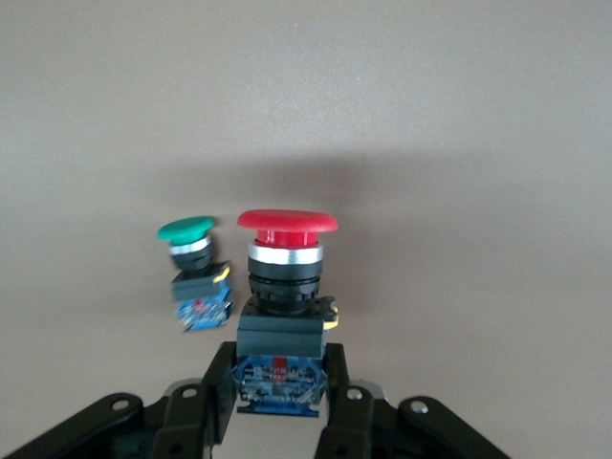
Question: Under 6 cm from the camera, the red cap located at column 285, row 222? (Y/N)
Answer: N.

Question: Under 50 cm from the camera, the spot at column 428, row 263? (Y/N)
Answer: Y.

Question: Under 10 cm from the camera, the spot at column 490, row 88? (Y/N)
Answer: N.

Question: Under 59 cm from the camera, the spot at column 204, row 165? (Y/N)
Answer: Y.

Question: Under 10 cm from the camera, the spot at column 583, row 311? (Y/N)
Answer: N.

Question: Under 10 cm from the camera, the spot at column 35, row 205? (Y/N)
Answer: N.

